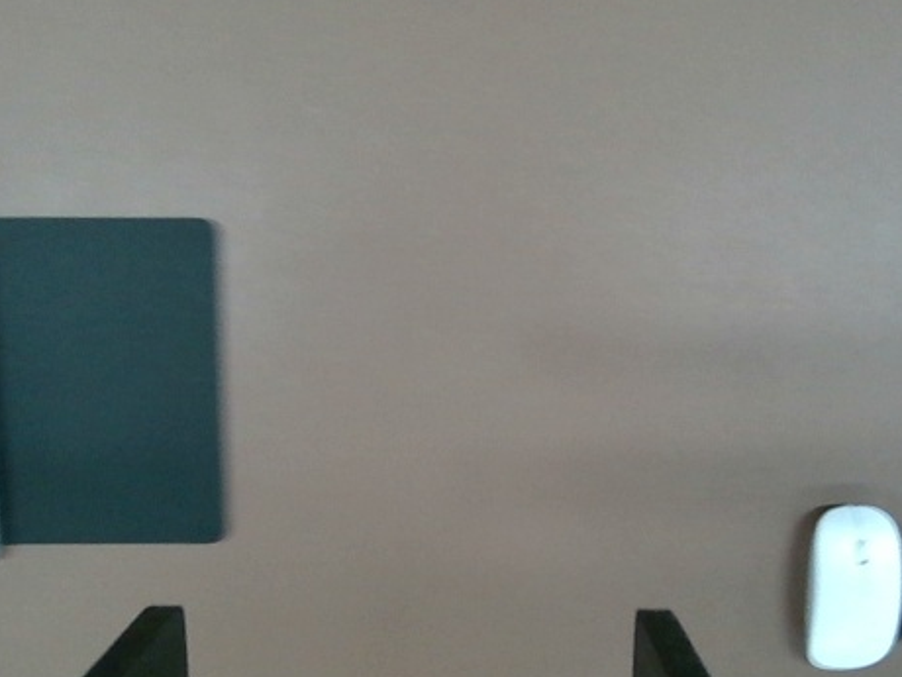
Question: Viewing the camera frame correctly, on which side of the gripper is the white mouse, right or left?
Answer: Right.

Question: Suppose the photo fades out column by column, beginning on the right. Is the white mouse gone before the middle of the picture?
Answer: Yes.

